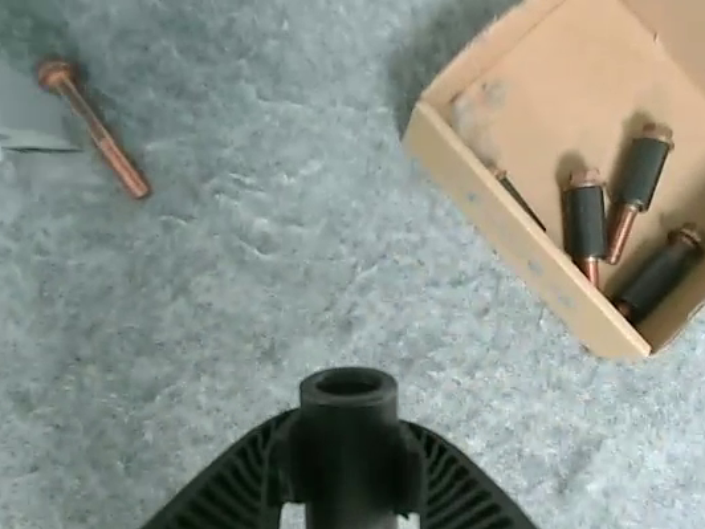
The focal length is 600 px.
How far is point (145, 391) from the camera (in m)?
0.29
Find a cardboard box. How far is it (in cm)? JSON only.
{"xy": [559, 80], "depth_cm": 31.9}
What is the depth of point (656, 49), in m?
0.33
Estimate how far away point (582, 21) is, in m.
0.32
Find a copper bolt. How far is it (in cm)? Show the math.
Pixel: (56, 73)
Edges: (45, 62), (151, 190)
Apparent size = √((151 − 45)² + (190 − 62)²) = 166 px
Physical size ≈ 7.6 cm
Depth = focal length × physical size ÷ apparent size = 600 × 7.6 ÷ 166 = 27.5 cm
